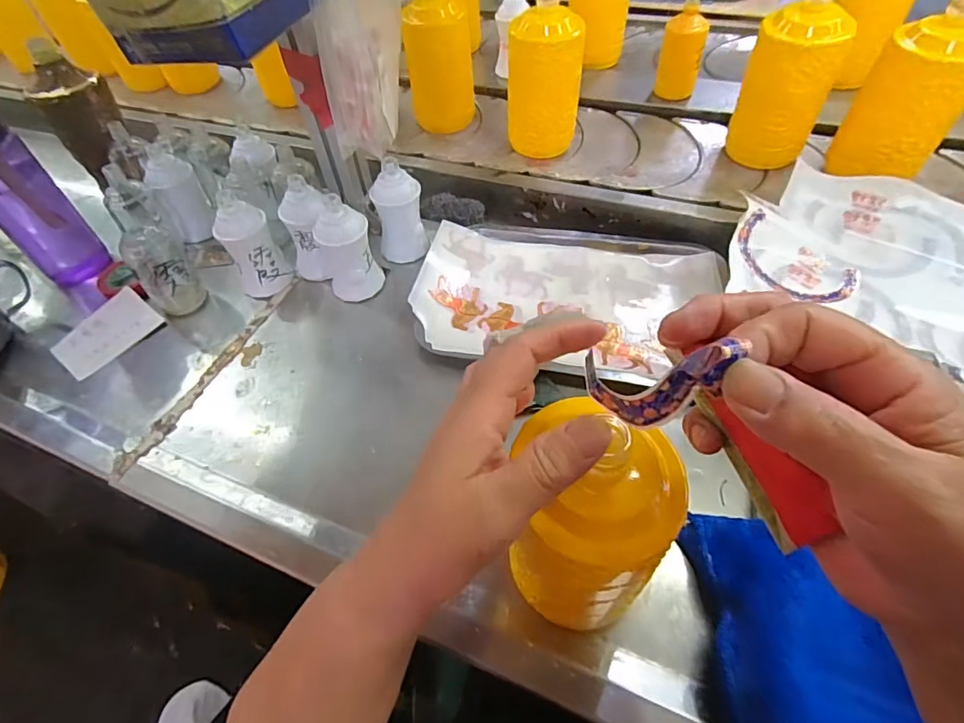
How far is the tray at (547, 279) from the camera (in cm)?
53.4
